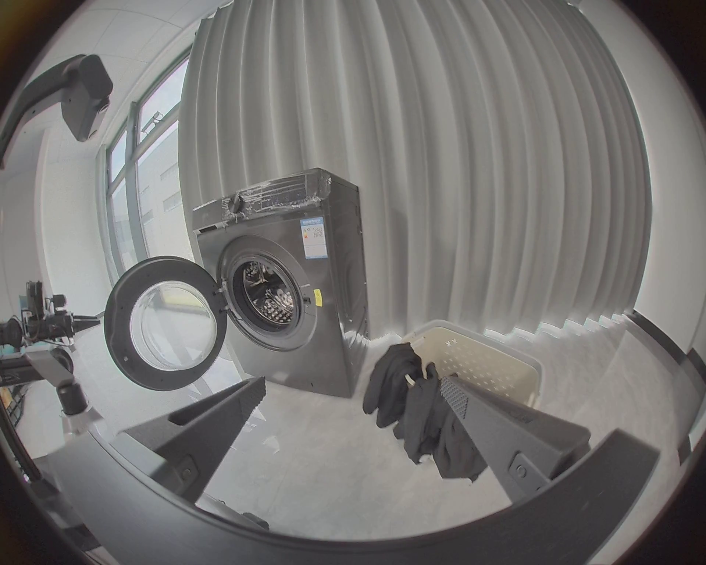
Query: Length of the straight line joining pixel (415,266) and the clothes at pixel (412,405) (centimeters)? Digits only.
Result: 66.2
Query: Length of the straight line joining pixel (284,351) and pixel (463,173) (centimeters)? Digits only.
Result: 106.1
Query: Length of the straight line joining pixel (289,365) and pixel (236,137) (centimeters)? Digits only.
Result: 124.4
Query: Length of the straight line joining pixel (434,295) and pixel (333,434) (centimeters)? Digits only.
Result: 80.8
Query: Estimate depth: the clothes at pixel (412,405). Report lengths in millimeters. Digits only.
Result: 360
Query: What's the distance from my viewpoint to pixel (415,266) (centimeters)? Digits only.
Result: 89.8
